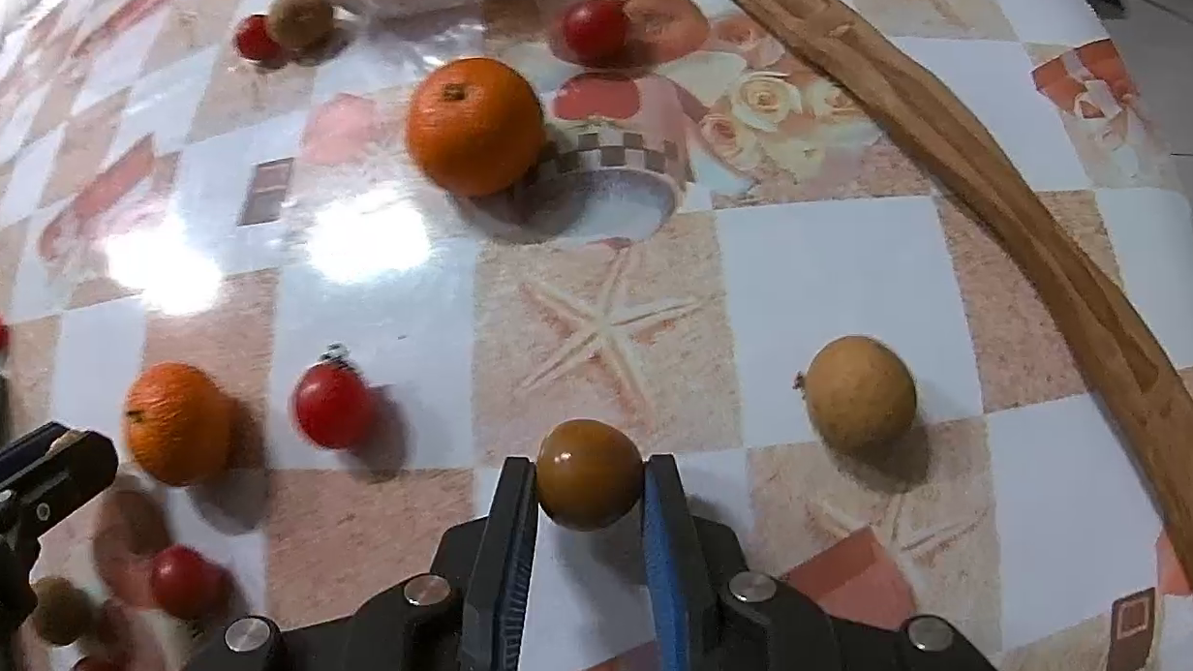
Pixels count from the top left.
How far is the tan round fruit at x=862, y=393 away from the long curved wooden strip at x=939, y=132 (meters)? Round it. 0.08
How wide is the small brown-orange fruit at x=591, y=477, for grasping purposes (meters)? Round it. 0.02
which is nearer, the tan round fruit at x=862, y=393 or the long curved wooden strip tan round fruit
